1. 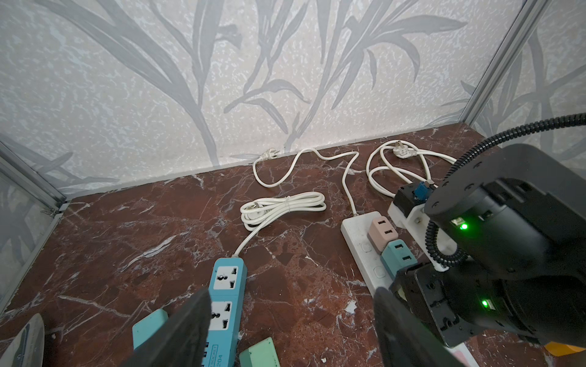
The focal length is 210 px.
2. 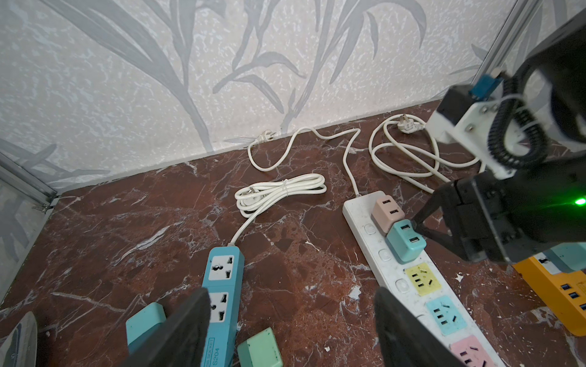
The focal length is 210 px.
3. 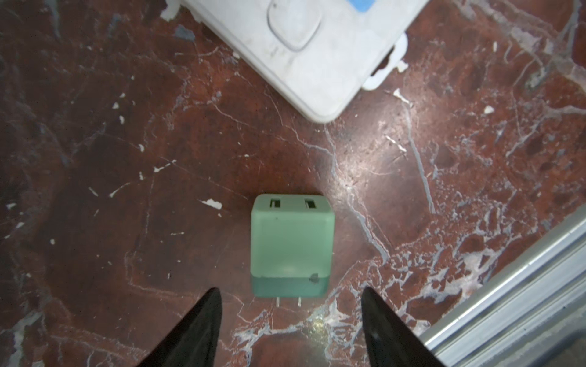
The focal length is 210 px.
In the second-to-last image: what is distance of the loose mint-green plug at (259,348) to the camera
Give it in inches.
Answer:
I'd say 9.9 inches.
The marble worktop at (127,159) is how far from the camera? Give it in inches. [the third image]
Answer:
Approximately 4.2 inches.
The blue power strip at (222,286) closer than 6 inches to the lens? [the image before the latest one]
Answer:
no
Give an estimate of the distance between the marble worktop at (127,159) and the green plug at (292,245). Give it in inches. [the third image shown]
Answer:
approx 3.8 inches
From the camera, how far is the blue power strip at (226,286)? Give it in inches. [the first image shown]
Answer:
Maybe 12.6 inches.
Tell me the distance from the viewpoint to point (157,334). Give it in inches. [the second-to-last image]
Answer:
2.6 inches or so.
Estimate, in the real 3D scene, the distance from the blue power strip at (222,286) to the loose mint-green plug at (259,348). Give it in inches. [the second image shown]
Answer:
~3.5 inches
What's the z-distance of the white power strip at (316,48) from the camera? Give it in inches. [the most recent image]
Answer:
It's about 2.8 inches away.
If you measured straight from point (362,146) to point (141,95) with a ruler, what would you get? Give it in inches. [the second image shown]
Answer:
approx 19.4 inches
